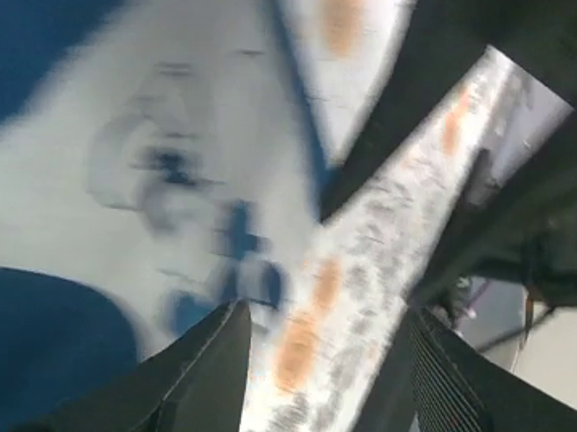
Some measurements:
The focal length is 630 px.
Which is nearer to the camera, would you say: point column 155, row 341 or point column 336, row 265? Point column 155, row 341
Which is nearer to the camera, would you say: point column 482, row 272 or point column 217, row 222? Point column 217, row 222
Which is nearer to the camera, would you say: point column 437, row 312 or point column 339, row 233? Point column 339, row 233
